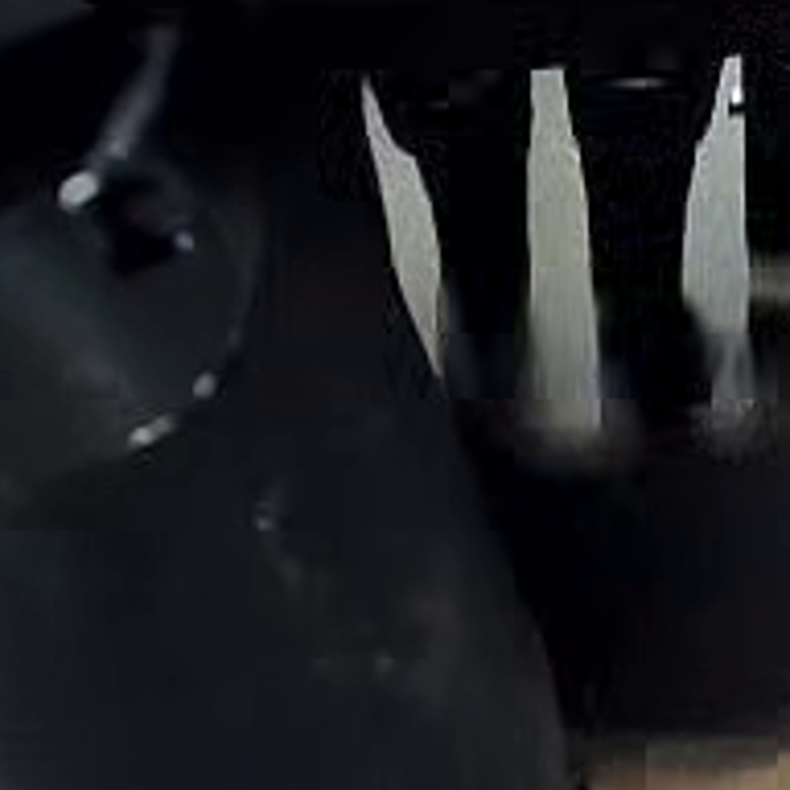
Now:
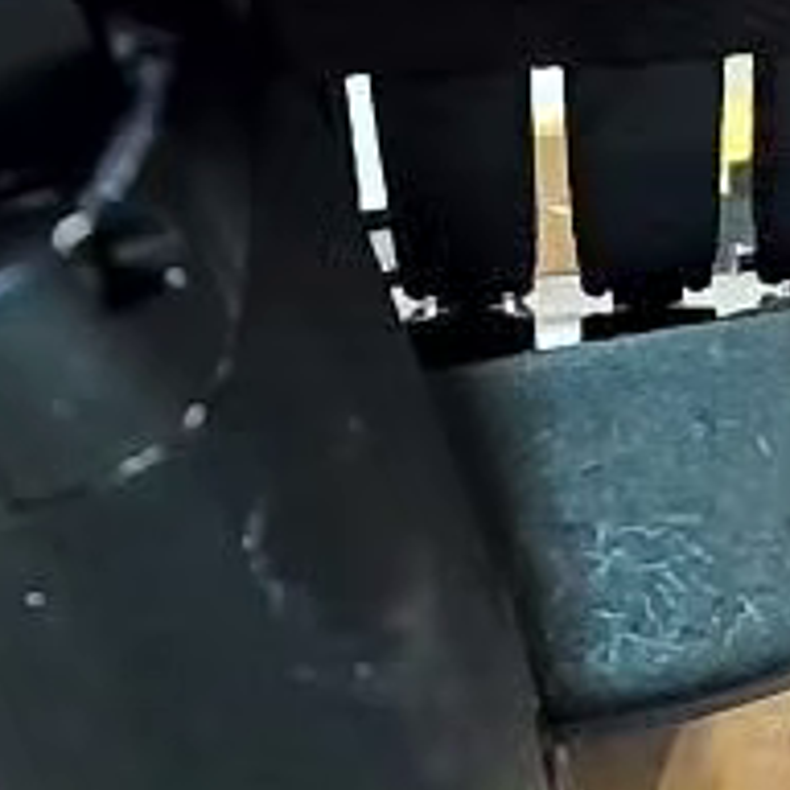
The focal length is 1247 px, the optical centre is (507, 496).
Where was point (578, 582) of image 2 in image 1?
moved
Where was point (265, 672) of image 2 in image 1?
on the gripper
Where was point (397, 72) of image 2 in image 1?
on the gripper
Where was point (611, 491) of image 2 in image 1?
moved
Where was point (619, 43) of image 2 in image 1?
on the gripper
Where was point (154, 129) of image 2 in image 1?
on the gripper
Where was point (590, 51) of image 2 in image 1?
on the gripper
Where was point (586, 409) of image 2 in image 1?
moved
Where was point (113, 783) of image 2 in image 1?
on the gripper
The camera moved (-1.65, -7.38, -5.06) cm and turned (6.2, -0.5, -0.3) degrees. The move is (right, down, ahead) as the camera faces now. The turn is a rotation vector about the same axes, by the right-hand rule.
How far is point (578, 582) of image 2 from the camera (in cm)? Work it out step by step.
Same point in image 1: it moved, so can't triangulate
Estimated depth: about 8.1 cm
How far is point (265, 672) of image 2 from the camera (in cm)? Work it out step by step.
Same point in image 1: it moves with the camera, so can't triangulate
Estimated depth: about 6.3 cm
